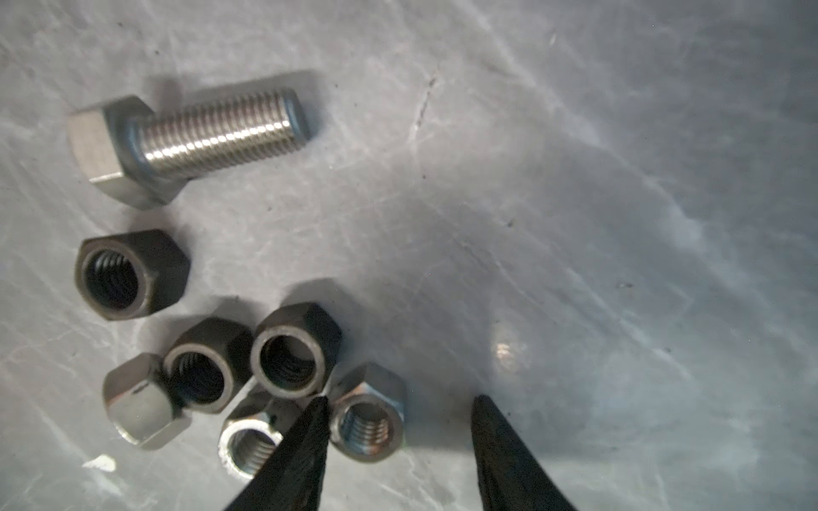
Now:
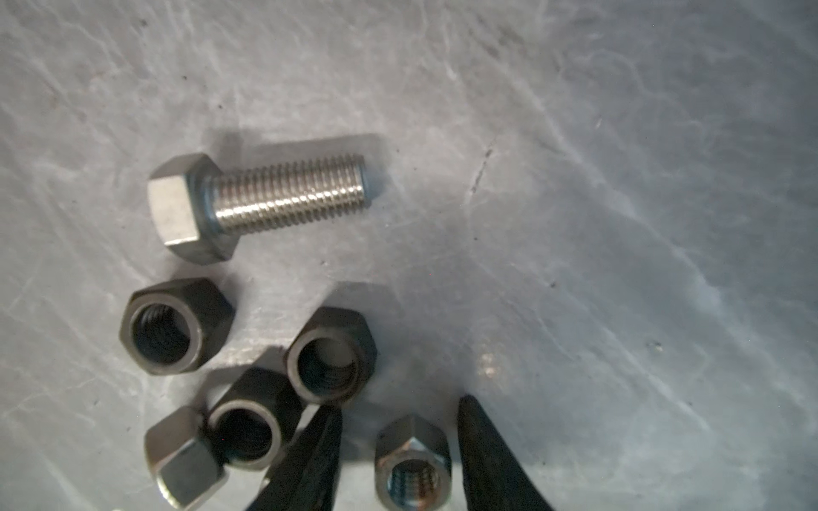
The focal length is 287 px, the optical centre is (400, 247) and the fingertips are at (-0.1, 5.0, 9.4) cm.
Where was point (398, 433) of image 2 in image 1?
[353, 379]
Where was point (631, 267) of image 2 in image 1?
[596, 201]
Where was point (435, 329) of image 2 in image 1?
[387, 275]
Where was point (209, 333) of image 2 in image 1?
[157, 278]
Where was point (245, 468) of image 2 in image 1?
[202, 411]
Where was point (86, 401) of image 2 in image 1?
[66, 352]
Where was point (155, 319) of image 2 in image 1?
[111, 267]
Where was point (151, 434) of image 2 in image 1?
[110, 376]
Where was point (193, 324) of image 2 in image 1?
[139, 268]
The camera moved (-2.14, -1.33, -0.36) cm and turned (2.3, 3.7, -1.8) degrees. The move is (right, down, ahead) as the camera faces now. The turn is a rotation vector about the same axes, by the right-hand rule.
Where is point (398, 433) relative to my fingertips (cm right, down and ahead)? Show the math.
In image 1: (353, 379)
Lens distortion: small
With the camera's turn undone = (353, 379) rotated by (-2.3, -3.7, 1.8) degrees = (328, 393)
Shift in x = 328 − 398 = -70 px
Pixels from centre = 328 − 400 = -72 px
Depth = (focal length × move right − pixels from centre × move ahead) ÷ shift = (287 × (-2.14) − (-72) × (-0.36)) ÷ (-70) = (-614.18 − 25.92) ÷ (-70) = -640.1 ÷ (-70) = 9.1 cm
Right of the camera ≈ -0.1 cm
Down from the camera ≈ 5.6 cm
Offset = (right, down, depth) − fingertips = (-0.1, 5.6, 9.1) − (-0.1, 5.0, 9.4) = (0.0, 0.6, -0.3) cm
Between the fingers? yes
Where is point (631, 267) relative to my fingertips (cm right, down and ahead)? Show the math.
In image 1: (596, 201)
Lens distortion: small
With the camera's turn undone = (596, 201) rotated by (-2.3, -3.7, 1.8) degrees = (570, 220)
Shift in x = 570 − 631 = -61 px
Pixels from centre = 570 − 400 = 170 px
Depth = (focal length × move right − pixels from centre × move ahead) ÷ shift = (287 × (-2.14) − 170 × (-0.36)) ÷ (-61) = (-614.18 − (-61.2)) ÷ (-61) = -552.98 ÷ (-61) = 9.1 cm
Right of the camera = (x − centre x) × depth ÷ focal length = (631 − 400) × 9.1 ÷ 287 = 7.3 cm
Down from the camera = (y − centre y) × depth ÷ focal length = (267 − 247) × 9.1 ÷ 287 = 0.6 cm
Offset = (right, down, depth) − fingertips = (7.3, 0.6, 9.1) − (-0.1, 5.0, 9.4) = (7.4, -4.4, -0.3) cm
Between the fingers? no
